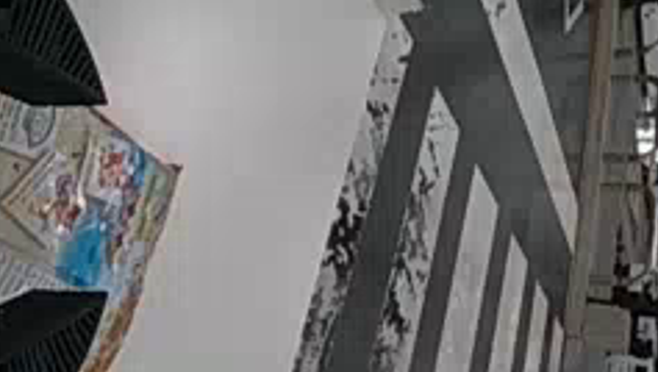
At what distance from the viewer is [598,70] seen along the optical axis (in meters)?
7.005

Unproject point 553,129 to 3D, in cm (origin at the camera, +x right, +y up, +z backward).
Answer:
(193.0, 48.9, -530.5)

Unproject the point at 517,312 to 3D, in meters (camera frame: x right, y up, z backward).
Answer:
(1.348, -0.910, -4.386)

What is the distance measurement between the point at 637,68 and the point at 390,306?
728.9 centimetres

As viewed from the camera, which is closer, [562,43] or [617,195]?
[562,43]

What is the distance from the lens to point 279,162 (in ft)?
1.790

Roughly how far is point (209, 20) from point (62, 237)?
0.230 m

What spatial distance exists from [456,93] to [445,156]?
1.184ft

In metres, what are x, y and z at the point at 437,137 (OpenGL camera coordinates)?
(0.516, 0.233, -2.939)

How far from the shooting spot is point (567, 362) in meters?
6.072

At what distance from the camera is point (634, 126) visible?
846.2 centimetres

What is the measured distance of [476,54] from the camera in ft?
11.292

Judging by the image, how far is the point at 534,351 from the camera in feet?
16.040

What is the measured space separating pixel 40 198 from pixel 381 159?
7.112ft

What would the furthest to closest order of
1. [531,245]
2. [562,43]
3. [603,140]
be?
[603,140] > [562,43] > [531,245]

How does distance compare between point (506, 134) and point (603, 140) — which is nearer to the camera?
point (506, 134)

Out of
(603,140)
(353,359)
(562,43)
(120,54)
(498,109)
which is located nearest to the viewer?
(120,54)

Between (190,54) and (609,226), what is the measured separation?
7984 mm

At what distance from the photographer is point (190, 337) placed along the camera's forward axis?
1.476ft

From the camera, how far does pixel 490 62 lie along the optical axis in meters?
3.656

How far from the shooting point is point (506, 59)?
3973mm

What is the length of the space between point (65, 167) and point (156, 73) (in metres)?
0.139

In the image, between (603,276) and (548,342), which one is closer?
(548,342)
